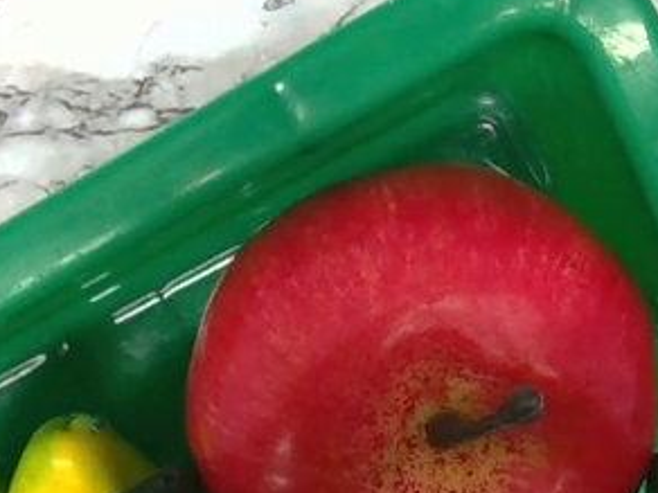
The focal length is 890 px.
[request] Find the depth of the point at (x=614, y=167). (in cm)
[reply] approx. 13.3 centimetres
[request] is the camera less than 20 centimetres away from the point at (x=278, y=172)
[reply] yes
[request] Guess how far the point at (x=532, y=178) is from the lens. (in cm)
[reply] approx. 18.0 centimetres
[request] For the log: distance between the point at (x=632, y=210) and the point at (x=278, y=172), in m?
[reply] approx. 0.054 metres
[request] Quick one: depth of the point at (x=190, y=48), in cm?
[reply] approx. 18.5 centimetres
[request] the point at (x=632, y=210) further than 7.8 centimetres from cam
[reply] yes
